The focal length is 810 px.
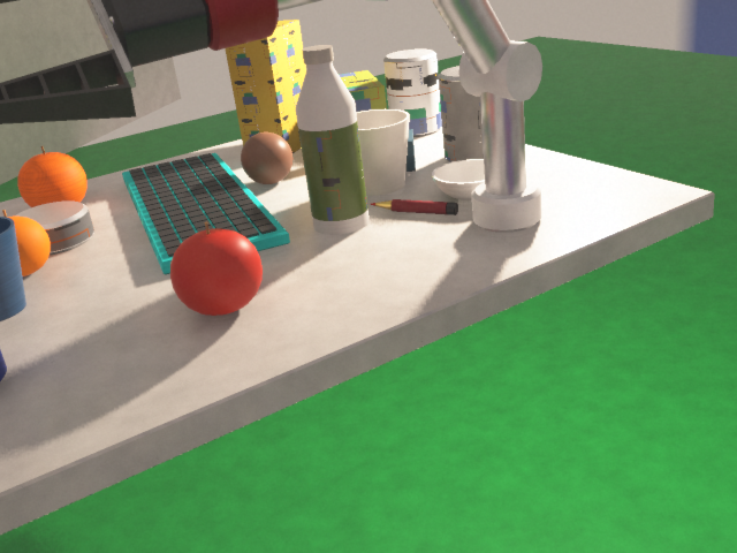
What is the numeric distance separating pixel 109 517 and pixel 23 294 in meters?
1.241

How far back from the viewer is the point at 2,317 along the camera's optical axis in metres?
0.746

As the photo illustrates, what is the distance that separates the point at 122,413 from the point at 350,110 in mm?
377

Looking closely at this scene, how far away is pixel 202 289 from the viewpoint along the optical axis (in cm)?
66.6

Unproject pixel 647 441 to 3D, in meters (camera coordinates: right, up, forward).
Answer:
(0.650, -0.384, 1.867)

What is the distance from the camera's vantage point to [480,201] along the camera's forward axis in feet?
2.611

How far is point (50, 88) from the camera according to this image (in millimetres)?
452

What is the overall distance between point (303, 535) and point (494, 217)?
114.8 centimetres

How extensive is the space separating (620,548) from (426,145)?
959 millimetres

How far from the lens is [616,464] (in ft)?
5.931

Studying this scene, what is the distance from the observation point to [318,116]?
791 mm

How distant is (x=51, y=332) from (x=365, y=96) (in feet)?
1.895

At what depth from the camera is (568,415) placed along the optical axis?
1995 millimetres

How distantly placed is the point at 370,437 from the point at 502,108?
4.522 ft

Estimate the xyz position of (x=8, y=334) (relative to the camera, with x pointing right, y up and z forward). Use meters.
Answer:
(-0.316, -0.051, 0.720)

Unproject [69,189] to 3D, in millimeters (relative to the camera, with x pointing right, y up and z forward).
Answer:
(-359, 105, 983)

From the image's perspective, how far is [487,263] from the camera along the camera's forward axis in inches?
29.08

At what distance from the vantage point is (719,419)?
6.258ft
